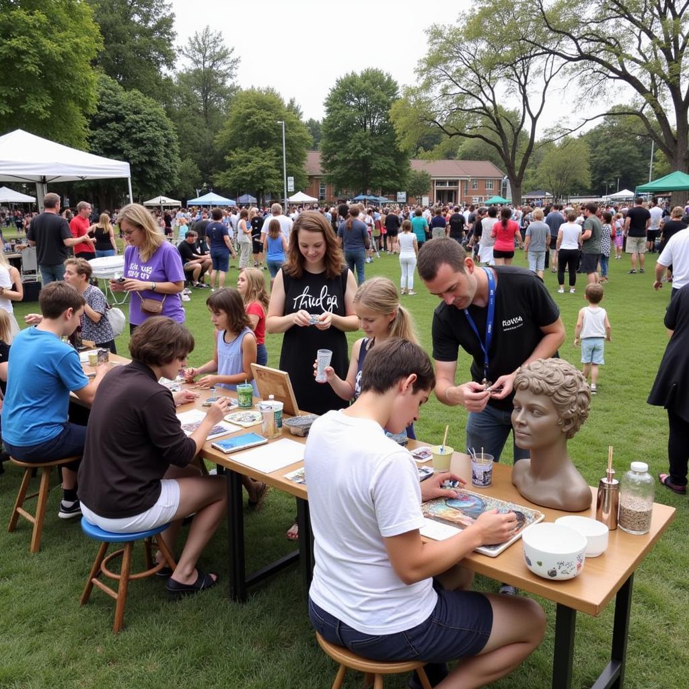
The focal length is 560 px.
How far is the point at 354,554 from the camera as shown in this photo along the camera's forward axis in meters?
1.73

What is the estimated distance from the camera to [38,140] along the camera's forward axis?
418 inches

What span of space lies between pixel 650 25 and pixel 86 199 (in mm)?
30673

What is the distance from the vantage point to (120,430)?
2613mm

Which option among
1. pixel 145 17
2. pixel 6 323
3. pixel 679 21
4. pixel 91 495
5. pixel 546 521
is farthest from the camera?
pixel 145 17

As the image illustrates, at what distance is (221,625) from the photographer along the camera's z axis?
283cm

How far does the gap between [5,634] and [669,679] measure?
10.3ft

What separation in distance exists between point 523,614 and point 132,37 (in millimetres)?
45363

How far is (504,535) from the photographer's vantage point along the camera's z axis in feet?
6.36

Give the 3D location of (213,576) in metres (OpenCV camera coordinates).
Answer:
(-0.74, 1.31, 3.20)

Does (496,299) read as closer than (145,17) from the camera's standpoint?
Yes

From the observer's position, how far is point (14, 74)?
16.6 metres

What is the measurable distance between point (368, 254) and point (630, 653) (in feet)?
55.9

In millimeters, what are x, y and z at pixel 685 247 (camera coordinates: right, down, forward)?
(3395, -969, 5621)

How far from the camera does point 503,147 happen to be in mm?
31797

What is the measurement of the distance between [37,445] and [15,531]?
33.7 inches

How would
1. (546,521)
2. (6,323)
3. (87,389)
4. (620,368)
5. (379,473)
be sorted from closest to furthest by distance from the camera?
(379,473) < (546,521) < (87,389) < (6,323) < (620,368)

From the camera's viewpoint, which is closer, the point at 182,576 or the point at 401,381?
the point at 401,381

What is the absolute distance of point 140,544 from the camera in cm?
373

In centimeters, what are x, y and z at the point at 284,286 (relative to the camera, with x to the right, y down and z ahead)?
(-38, -36, 357)

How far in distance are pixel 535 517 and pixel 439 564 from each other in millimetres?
591

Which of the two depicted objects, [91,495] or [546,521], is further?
[91,495]

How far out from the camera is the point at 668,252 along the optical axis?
586 centimetres
